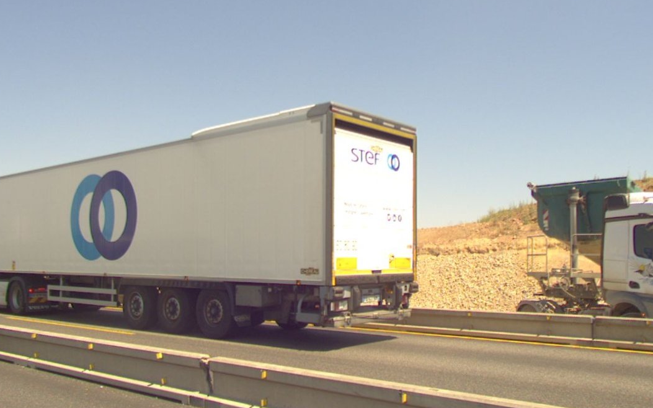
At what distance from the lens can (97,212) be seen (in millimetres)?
14175

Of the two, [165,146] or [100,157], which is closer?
[165,146]

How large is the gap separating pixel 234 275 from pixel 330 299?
194 centimetres

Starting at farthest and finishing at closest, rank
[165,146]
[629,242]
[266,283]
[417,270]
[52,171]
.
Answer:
[52,171] > [629,242] > [165,146] > [266,283] > [417,270]

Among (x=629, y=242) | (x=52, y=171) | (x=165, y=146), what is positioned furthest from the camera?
(x=52, y=171)

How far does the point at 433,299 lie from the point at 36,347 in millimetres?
6346

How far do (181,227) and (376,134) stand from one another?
480cm

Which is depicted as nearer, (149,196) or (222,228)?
(222,228)

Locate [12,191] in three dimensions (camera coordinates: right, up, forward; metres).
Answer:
(-8.86, 0.34, 17.10)

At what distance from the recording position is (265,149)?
425 inches

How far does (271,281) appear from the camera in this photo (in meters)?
10.5

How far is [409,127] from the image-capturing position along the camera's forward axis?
404 inches

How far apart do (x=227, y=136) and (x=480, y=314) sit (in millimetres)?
5753

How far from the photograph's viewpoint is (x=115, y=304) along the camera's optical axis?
15758 millimetres

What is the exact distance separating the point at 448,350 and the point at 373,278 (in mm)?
2051

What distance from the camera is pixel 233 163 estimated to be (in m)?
11.3

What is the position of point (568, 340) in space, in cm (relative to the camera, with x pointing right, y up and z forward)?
(416, -229, 1068)

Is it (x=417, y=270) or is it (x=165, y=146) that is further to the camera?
(x=165, y=146)

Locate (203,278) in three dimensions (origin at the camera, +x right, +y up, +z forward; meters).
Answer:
(-2.35, -1.38, 11.67)

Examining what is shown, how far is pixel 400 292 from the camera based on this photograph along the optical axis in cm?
958

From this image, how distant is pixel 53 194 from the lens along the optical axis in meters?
15.6

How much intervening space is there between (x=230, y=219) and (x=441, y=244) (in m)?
3.77

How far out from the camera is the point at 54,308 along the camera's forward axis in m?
16.0
